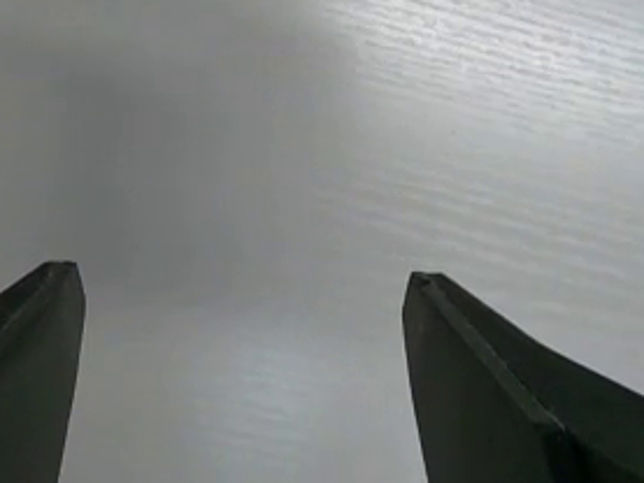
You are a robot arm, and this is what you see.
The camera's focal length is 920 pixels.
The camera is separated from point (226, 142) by 11 inches.
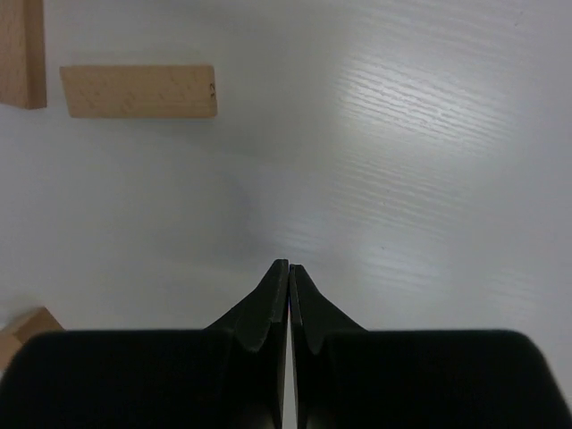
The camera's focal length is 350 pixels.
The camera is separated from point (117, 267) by 9 inches.
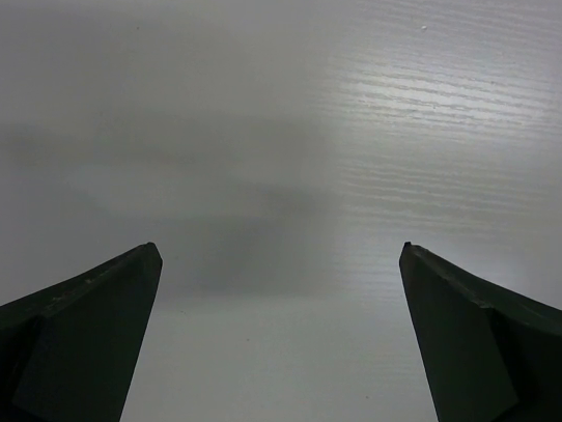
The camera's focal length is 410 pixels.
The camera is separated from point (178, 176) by 8 inches.
